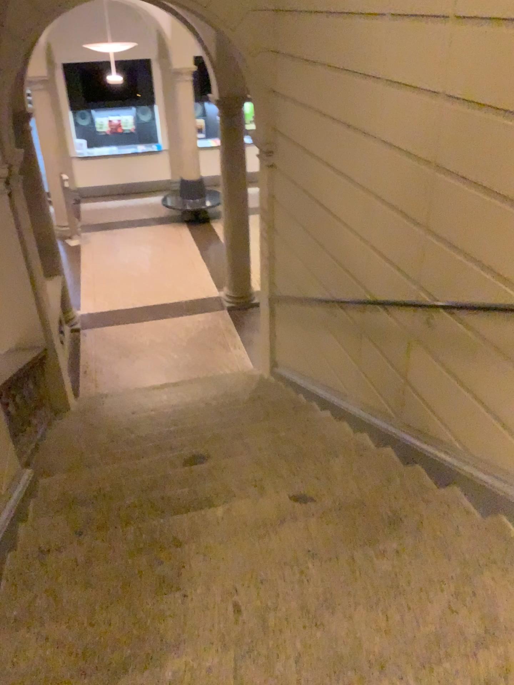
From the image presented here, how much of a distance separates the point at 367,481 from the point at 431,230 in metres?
1.35

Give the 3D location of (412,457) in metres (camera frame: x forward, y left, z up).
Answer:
(3.28, -0.89, -0.70)

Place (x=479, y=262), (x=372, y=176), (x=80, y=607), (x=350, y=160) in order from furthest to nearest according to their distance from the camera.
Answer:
(x=350, y=160) > (x=372, y=176) > (x=479, y=262) > (x=80, y=607)

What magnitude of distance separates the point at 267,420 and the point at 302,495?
5.17ft

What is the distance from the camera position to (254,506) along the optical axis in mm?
2941

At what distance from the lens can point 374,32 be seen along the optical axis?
2975mm

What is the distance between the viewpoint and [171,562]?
8.13ft

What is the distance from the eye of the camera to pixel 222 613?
2051 mm

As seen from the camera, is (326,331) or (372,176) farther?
(326,331)

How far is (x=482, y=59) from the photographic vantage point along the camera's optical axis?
2.21 meters

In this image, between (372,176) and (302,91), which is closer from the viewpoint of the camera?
(372,176)

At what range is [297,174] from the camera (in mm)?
4555

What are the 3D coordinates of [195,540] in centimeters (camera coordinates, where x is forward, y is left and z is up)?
(264, 28, -95)

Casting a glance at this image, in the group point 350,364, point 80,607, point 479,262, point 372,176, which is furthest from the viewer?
point 350,364

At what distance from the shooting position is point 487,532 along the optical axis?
2463 mm

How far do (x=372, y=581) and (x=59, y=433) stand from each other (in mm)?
3289

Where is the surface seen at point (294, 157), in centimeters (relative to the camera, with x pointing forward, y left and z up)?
(457, -31, 141)

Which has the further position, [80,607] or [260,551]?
[260,551]

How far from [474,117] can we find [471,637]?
190cm

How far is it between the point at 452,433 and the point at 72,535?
1969 millimetres

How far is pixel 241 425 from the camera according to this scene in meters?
4.48

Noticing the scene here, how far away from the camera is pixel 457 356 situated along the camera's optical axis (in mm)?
2723

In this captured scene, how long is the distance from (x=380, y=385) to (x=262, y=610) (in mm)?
1901
